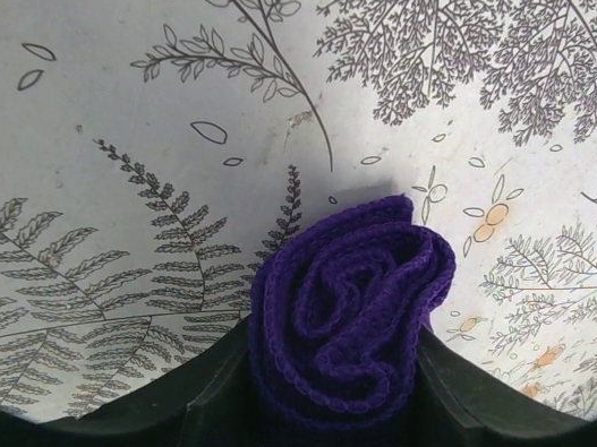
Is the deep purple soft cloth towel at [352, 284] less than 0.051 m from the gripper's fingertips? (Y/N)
Y

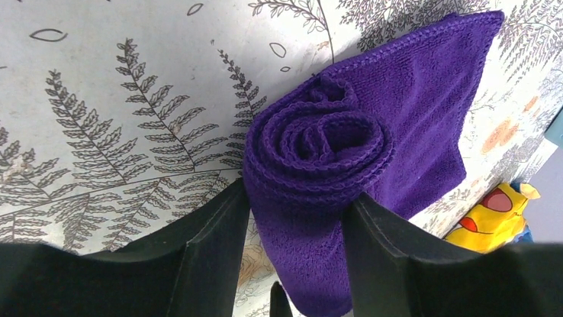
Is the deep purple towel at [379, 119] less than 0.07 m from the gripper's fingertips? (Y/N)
Y

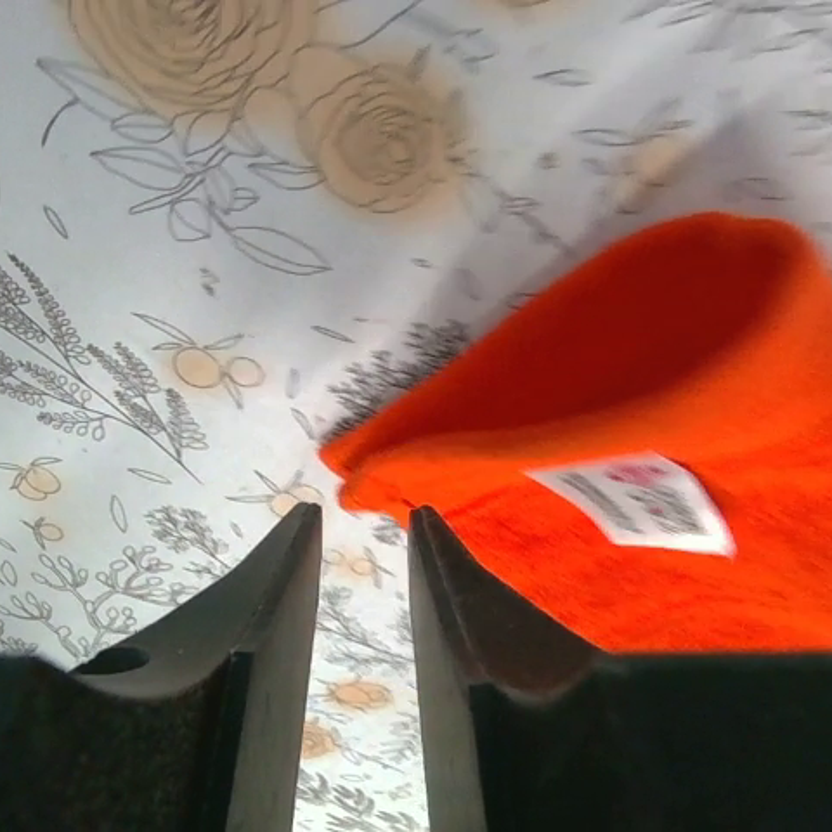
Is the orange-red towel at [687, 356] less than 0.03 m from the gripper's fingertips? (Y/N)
N

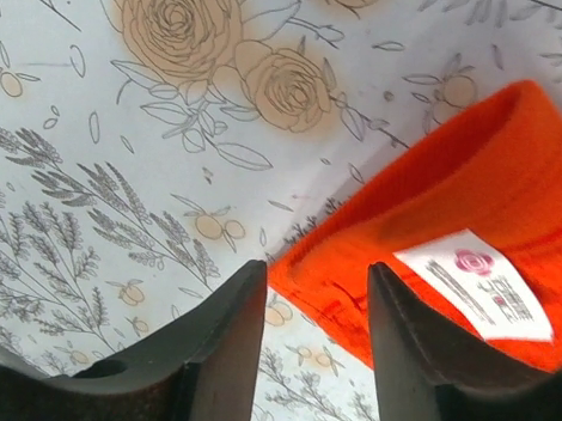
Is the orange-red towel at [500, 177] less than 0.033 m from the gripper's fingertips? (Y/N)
N

